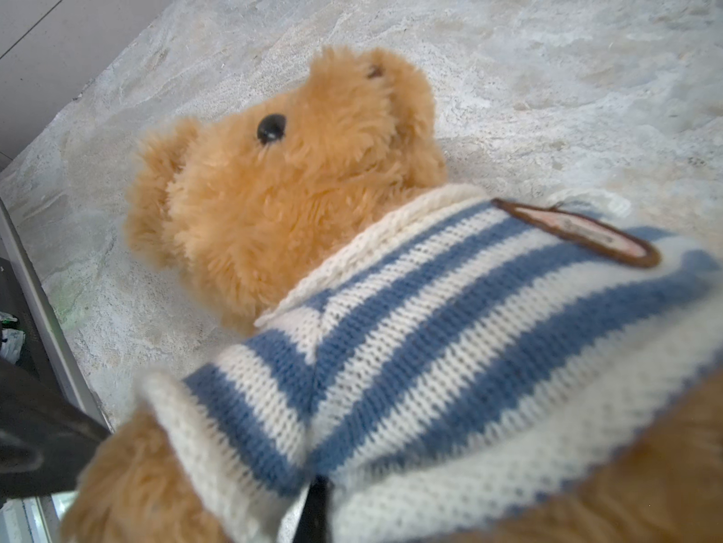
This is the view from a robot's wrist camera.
Please verify whether the lens is less than 3 inches from the teddy bear at x=281, y=188. no
Straight-line distance, the teddy bear at x=281, y=188 to the surface at x=92, y=288? approx. 9.1 inches
Which has the larger depth value, the surface at x=402, y=196 or the striped shirt at x=455, y=329? the surface at x=402, y=196
If I'm looking through this camera, how far away is the surface at x=236, y=483? approx. 2.2 inches
